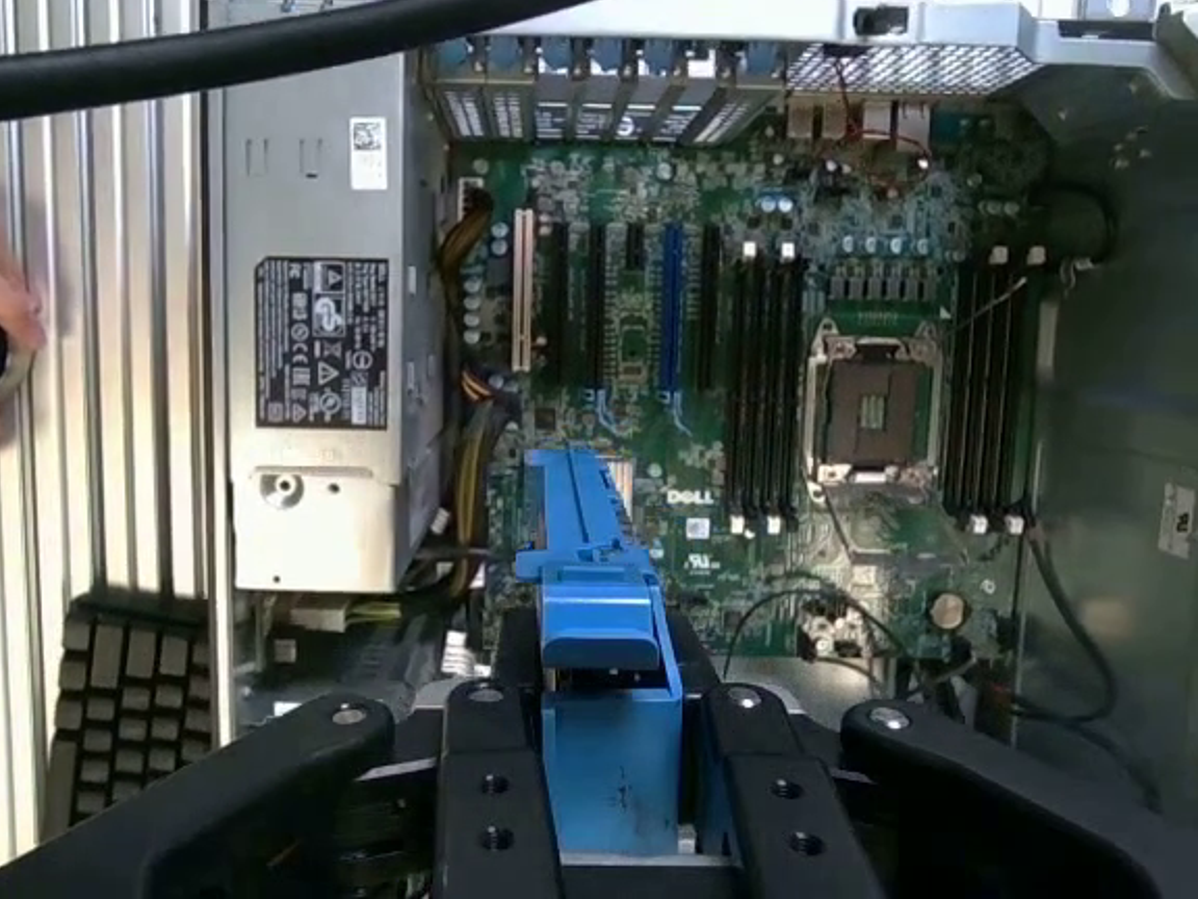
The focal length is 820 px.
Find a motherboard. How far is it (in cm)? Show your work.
Position in the image: (778, 321)
Endpoints: (483, 372), (1030, 382)
Apparent size = √((1030 − 483)² + (382 − 372)²) = 547 px
True size ≈ 30.8 cm
Depth = focal length × true size / apparent size = 820 × 30.8 / 547 = 46.2 cm
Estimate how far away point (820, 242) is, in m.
0.45
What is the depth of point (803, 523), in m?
0.47
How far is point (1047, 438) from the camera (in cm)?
45.2
